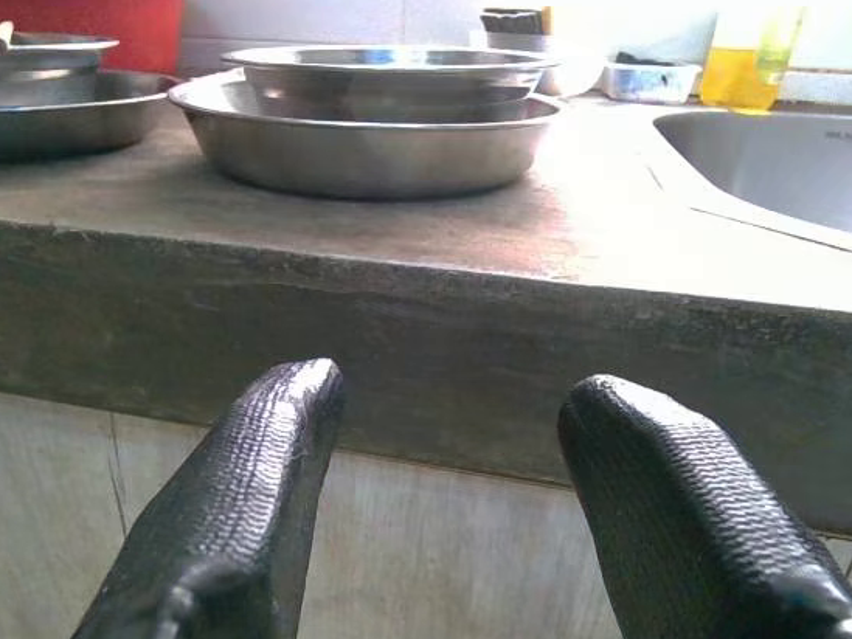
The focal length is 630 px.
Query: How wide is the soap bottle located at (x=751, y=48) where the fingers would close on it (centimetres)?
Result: 7.2cm
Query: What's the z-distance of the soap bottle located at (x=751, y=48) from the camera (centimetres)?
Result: 59.1cm
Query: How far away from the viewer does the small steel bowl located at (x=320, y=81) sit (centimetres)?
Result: 24.5cm
